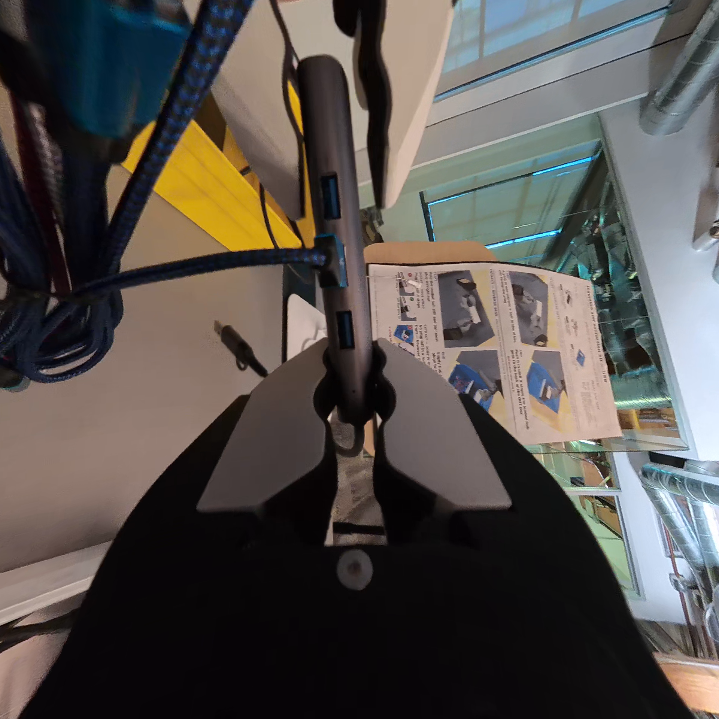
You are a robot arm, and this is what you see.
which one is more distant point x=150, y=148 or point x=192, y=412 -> point x=192, y=412
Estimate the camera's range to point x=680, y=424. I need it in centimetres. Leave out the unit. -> 213
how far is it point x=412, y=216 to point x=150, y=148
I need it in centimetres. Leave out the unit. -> 480
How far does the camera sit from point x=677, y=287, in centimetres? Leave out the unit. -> 223
